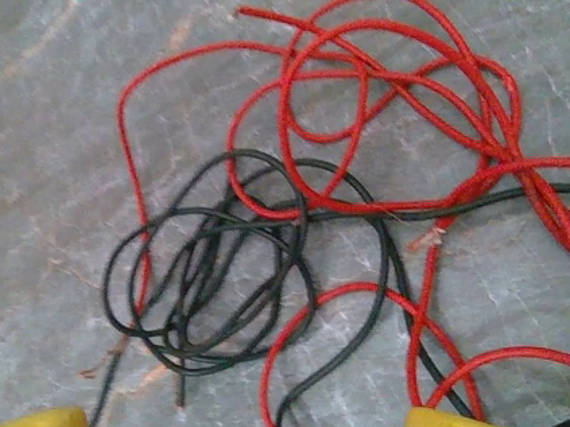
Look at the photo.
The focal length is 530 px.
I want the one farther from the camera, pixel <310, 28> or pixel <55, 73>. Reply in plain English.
Seen from the camera, of pixel <310, 28> and pixel <55, 73> the further one is pixel <55, 73>.
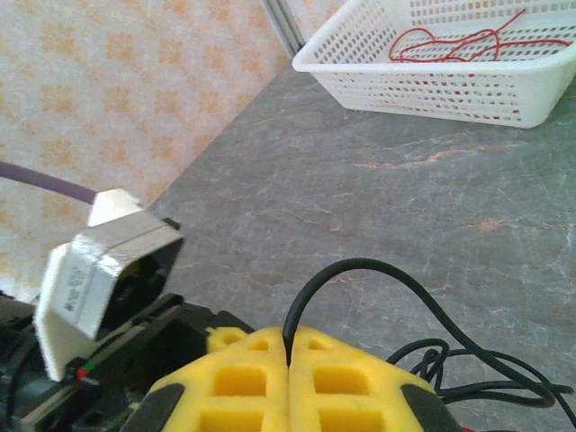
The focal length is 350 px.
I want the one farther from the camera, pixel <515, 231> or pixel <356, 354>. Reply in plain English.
Seen from the camera, of pixel <515, 231> and pixel <356, 354> the further one is pixel <515, 231>.
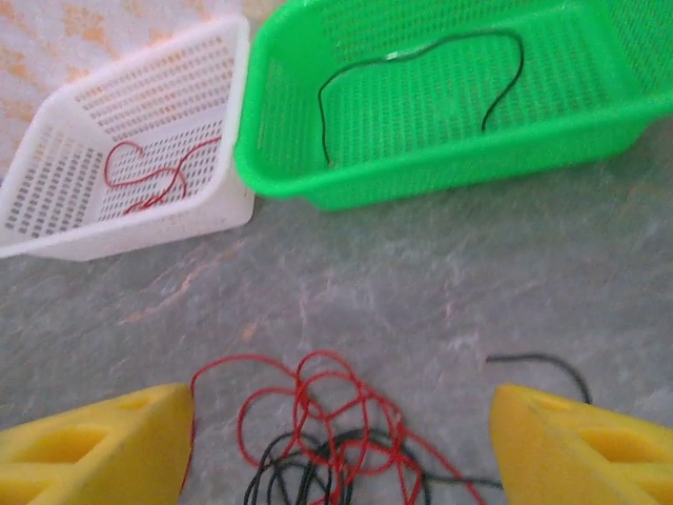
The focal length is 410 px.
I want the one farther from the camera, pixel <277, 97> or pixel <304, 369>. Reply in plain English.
Seen from the camera, of pixel <277, 97> and pixel <304, 369> the further one is pixel <277, 97>.
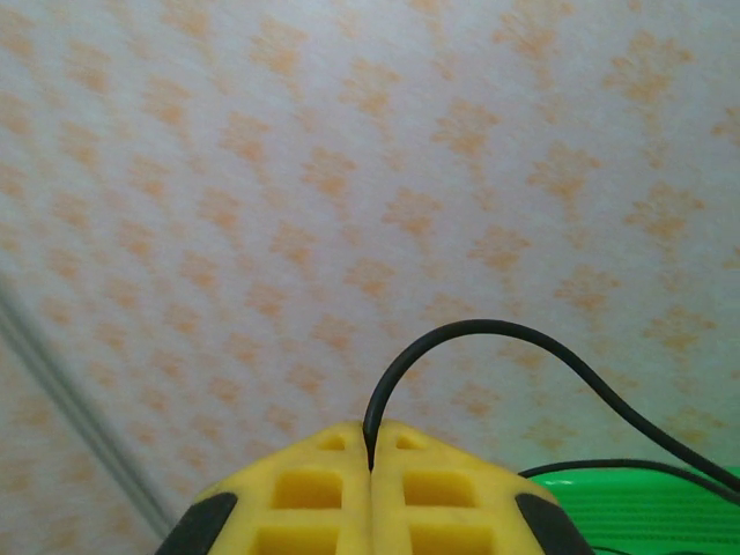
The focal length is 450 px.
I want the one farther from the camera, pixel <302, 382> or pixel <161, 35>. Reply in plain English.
Seen from the camera, of pixel <302, 382> and pixel <161, 35> the further one is pixel <302, 382>.
